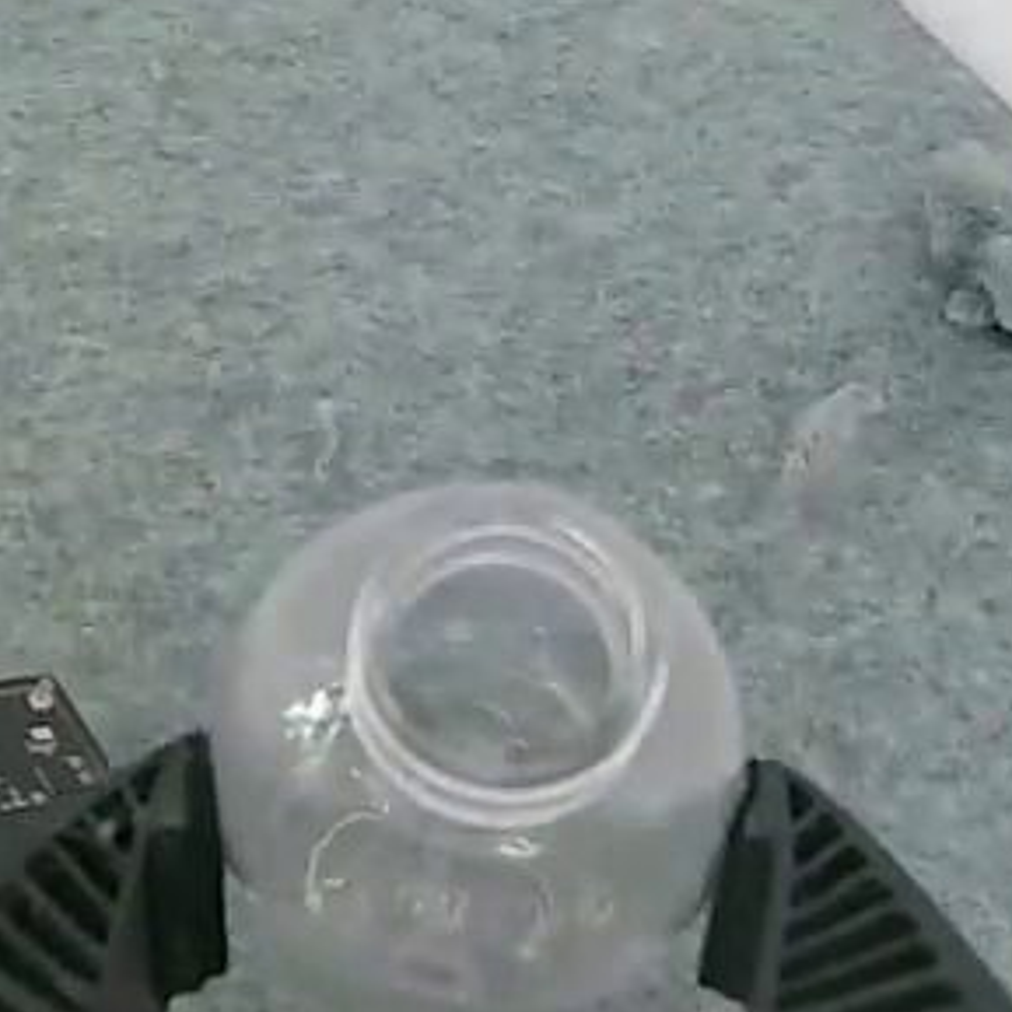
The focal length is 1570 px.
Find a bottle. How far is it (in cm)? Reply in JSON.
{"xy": [477, 698], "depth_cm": 12.5}
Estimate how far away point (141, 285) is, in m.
0.448
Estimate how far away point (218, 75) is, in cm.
52.0
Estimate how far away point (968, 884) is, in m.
0.360
